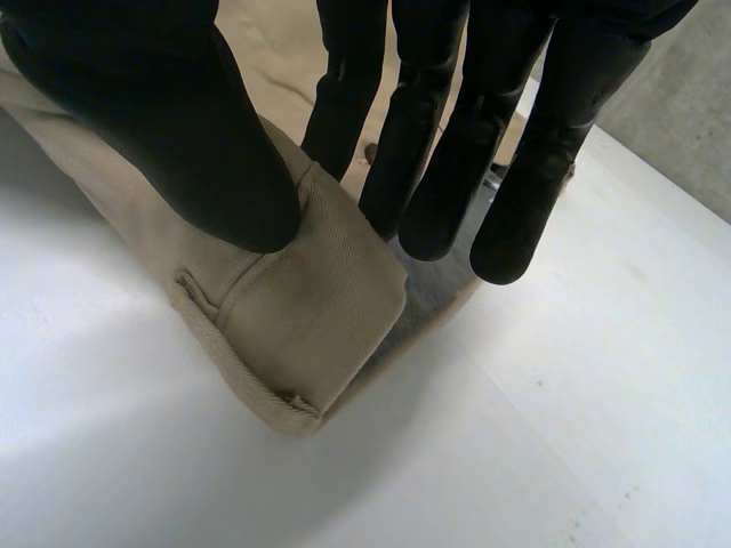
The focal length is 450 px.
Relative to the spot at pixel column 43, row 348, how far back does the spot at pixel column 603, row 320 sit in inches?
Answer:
4
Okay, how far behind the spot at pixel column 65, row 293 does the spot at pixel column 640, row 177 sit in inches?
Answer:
14
